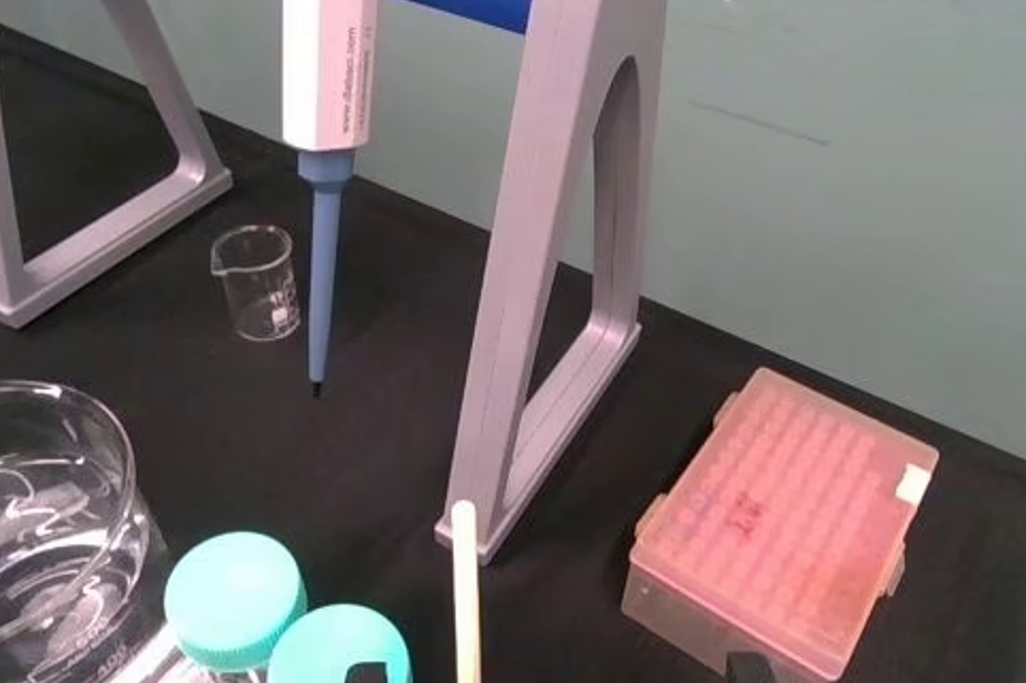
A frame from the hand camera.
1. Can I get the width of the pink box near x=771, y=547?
The pink box near x=771, y=547 has a width of 3.2 inches.
